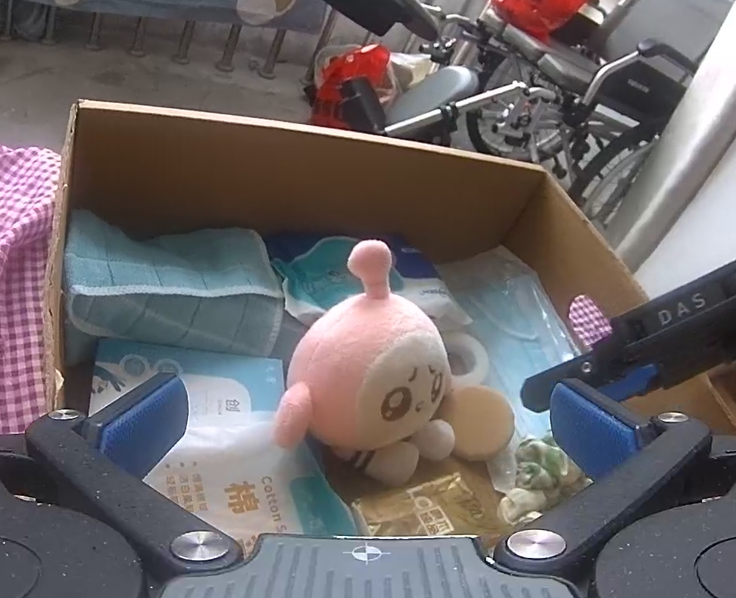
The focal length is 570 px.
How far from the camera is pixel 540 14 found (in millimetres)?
1199

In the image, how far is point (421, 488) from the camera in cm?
29.1

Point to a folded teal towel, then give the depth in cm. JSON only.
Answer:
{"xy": [171, 288], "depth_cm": 28.3}

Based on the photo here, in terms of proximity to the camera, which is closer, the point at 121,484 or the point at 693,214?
the point at 121,484

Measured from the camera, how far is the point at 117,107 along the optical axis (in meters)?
0.275

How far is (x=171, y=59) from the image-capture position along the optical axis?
1511mm

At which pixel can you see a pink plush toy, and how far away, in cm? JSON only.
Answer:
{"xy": [375, 363], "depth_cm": 27.2}

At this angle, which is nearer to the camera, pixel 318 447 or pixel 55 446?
pixel 55 446

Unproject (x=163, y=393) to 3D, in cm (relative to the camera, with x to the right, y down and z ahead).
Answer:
(-4.4, 2.1, 11.8)

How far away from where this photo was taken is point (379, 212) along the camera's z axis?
1.316 feet

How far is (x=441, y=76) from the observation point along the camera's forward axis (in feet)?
3.667

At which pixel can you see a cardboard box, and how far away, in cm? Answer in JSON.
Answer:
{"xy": [307, 174], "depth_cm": 35.5}

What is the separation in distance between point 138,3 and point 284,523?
1.522m

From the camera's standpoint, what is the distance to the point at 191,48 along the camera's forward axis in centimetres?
153.3

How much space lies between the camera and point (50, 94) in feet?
3.891

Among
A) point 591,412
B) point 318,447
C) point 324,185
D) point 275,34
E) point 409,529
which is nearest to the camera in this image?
point 591,412

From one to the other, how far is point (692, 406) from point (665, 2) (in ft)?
4.804

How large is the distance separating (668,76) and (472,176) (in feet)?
3.289

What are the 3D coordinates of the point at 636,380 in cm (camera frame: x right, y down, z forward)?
(11.5, 3.7, 22.4)

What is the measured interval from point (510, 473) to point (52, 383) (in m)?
0.274
